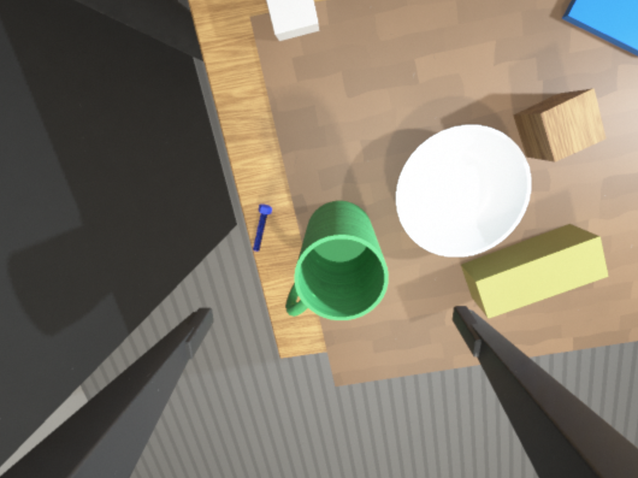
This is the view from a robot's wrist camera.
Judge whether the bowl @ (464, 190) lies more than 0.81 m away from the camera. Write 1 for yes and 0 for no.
0
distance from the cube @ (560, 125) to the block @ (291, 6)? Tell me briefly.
approx 0.25 m
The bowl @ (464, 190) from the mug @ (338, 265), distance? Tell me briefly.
0.15 m
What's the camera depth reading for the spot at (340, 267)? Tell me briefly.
About 0.35 m from the camera.
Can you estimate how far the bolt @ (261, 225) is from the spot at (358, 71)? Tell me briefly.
Best guess: 0.18 m.
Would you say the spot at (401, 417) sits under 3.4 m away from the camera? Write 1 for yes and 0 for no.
1
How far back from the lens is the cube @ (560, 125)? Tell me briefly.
Estimated at 0.27 m.
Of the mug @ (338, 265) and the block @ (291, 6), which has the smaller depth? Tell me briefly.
The block is nearer the lens.
